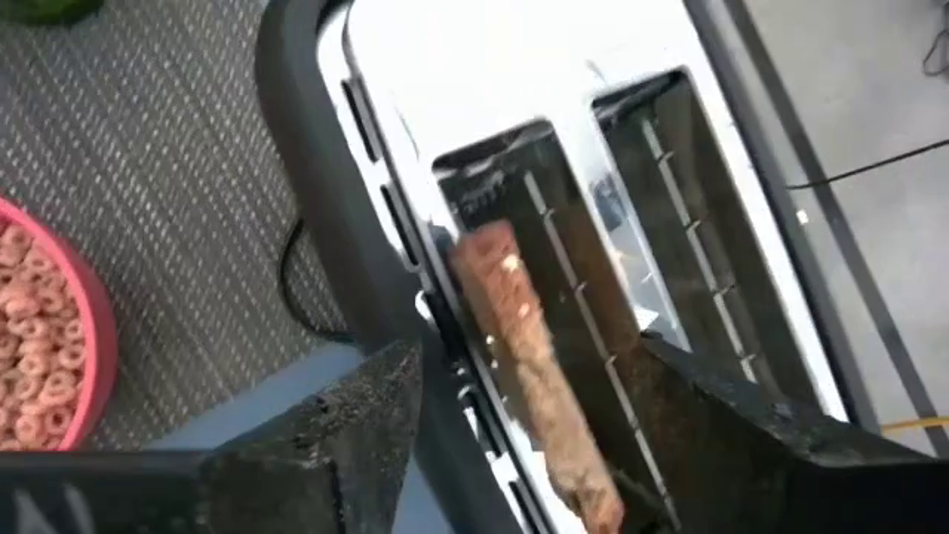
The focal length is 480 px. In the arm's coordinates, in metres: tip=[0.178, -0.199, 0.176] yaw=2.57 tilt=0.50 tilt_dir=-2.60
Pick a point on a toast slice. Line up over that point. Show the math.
Toast slice: at (528, 356)
Spot straight below the gripper: (514, 348)
Offset right in the image ≈ 0.004 m
Offset up in the image ≈ -0.002 m
Image right, in the arm's axes = (cos(yaw), sin(yaw)) = (cos(2.57), sin(2.57)) = (-0.841, 0.541)
Image up, in the arm's axes = (-sin(yaw), cos(yaw)) = (-0.541, -0.841)
Move = offset right × image right + offset up × image up = 0.004 × (-0.841, 0.541) + (-0.002) × (-0.541, -0.841) = (-0.002, 0.004) m
Target = tip + move = (0.178, -0.199) + (-0.002, 0.004) = (0.176, -0.195) m
Length of the move = √((-0.002)² + 0.004²) = 0.004 m
Lined up to begin with (within 0.02 m)? 0.004 < 0.02, so yes
